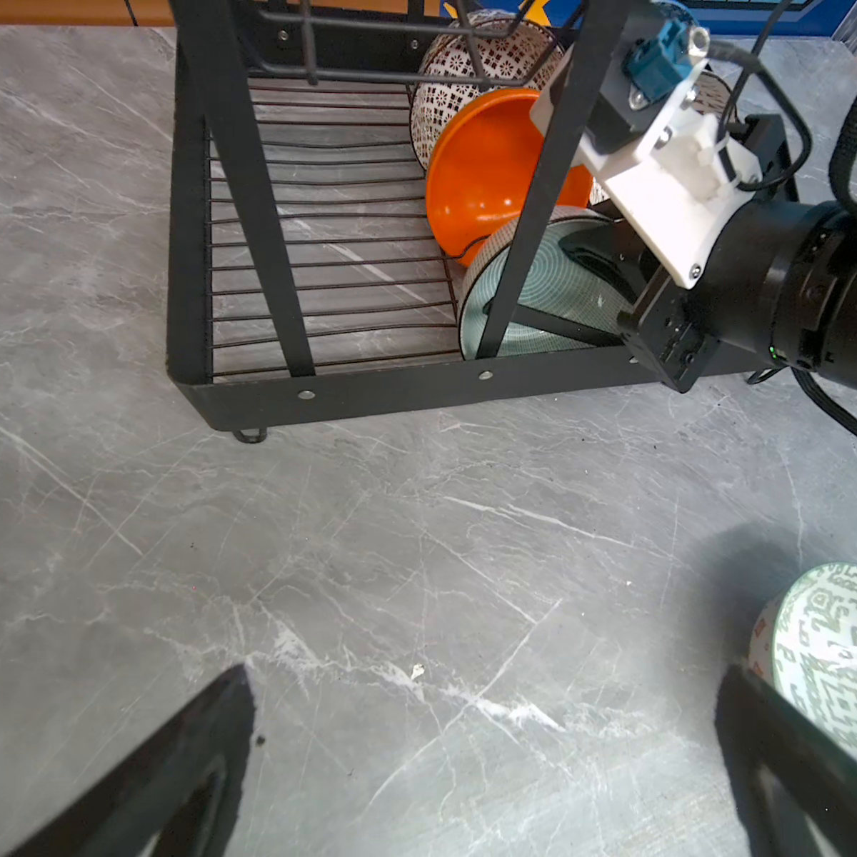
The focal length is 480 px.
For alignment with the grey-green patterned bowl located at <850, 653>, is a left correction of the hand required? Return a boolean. false
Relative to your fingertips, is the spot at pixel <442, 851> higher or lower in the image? lower
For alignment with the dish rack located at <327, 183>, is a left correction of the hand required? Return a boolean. true
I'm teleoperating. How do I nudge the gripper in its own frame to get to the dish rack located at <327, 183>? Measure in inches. left 4.7; up 2.9; forward 13.6
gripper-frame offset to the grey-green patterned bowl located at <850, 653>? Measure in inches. right 8.9; down 6.5; forward 5.5
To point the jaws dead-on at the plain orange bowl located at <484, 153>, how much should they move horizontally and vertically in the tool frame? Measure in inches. right 0.1; up 3.6
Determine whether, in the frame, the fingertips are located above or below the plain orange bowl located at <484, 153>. below
